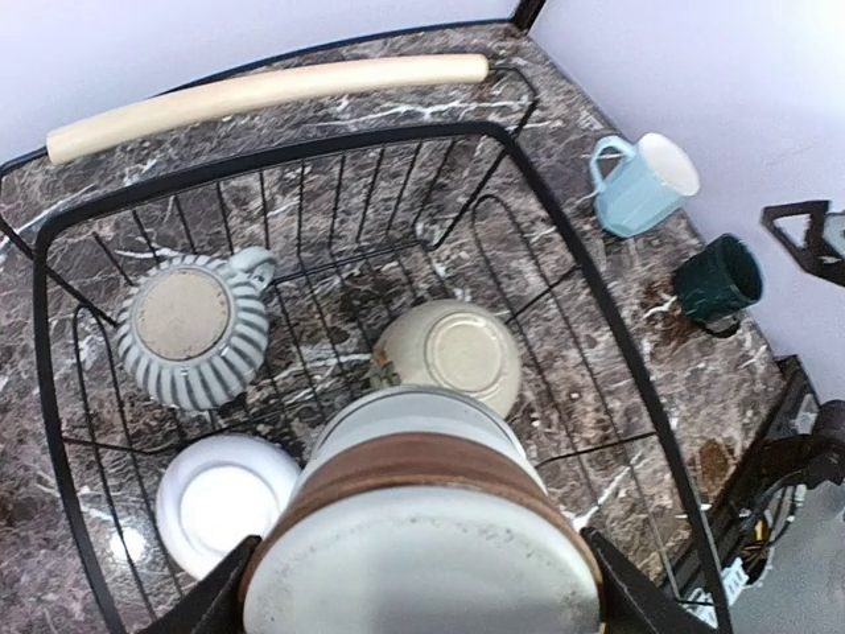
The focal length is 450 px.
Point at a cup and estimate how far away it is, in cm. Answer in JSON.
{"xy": [652, 178], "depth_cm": 39.3}
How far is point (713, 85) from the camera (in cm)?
47.8
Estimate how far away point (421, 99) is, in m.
0.494
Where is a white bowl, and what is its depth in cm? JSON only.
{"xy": [225, 492], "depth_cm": 23.4}
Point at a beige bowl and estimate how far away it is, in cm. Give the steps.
Location: (450, 344)
Endpoints: (382, 336), (520, 367)
Size in the image = √((520 − 382)² + (367 − 336)²) = 141 px
True size ≈ 9.8 cm
Distance = focal length × true size / size in the image = 450 × 9.8 / 141 = 31.3 cm
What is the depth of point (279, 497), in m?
0.246
